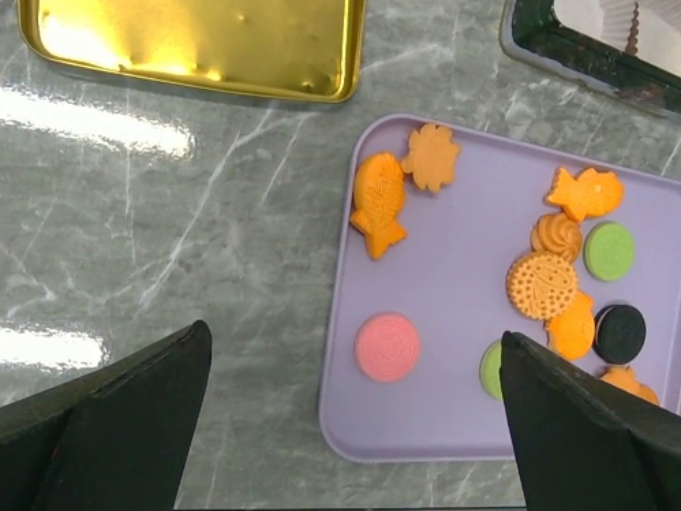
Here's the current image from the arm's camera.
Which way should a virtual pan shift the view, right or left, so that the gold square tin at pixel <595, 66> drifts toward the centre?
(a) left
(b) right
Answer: (b)
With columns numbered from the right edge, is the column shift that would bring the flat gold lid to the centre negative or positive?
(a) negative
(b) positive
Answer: (a)
